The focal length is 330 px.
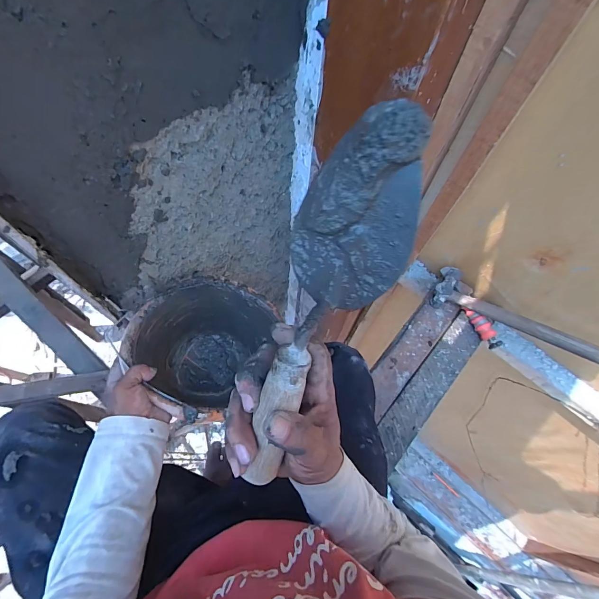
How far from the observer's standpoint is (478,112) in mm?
491

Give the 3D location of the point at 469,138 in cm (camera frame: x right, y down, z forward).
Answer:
(26.2, -24.8, 51.4)

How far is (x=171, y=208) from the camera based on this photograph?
509 mm

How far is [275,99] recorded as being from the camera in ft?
1.704

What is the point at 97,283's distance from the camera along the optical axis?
488 mm

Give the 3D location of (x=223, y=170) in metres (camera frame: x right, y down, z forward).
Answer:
(-0.124, -0.210, 0.539)

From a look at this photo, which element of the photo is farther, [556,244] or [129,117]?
[556,244]

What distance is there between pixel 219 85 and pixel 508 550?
2.164 metres

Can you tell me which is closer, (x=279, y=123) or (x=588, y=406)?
(x=279, y=123)

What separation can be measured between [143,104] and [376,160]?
292 mm

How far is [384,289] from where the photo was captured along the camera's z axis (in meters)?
0.258

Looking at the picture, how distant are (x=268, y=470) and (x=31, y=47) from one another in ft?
1.275

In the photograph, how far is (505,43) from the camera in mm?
435

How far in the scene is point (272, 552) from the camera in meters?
0.356

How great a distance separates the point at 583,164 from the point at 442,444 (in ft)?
5.079

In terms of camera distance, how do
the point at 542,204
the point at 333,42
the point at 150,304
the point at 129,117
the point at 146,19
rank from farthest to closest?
the point at 542,204
the point at 150,304
the point at 333,42
the point at 129,117
the point at 146,19

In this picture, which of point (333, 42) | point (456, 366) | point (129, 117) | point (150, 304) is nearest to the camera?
point (129, 117)

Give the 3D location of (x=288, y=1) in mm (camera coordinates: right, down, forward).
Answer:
(-14, -365, 404)

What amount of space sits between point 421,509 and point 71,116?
7.968 ft

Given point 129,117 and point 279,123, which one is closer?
point 129,117

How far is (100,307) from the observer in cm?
48.1

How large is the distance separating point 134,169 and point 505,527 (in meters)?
2.146

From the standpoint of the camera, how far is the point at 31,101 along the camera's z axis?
0.287 meters
